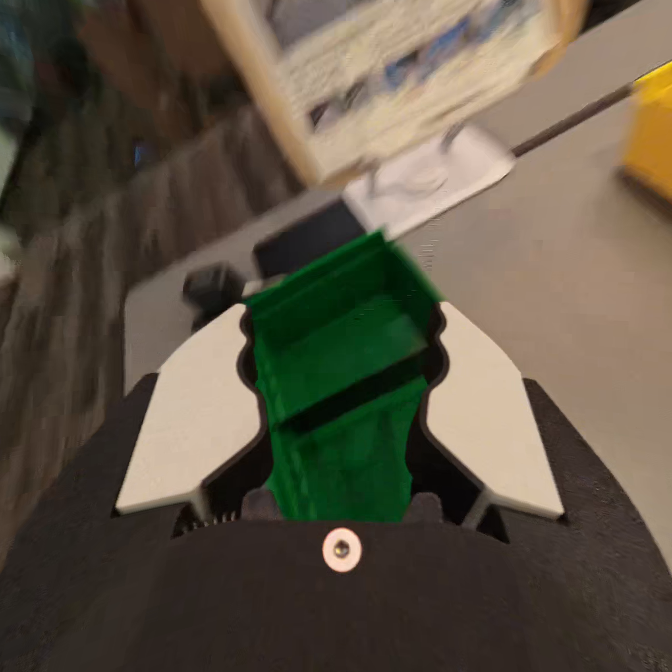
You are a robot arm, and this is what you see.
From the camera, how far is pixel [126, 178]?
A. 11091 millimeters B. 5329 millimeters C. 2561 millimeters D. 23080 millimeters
C
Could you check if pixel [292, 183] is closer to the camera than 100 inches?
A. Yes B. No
A
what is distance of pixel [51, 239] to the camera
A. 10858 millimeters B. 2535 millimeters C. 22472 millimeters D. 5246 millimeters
B
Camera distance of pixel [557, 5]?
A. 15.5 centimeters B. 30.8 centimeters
B
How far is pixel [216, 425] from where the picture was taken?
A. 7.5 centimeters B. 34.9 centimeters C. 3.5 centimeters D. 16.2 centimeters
A
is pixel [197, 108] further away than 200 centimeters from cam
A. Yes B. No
A
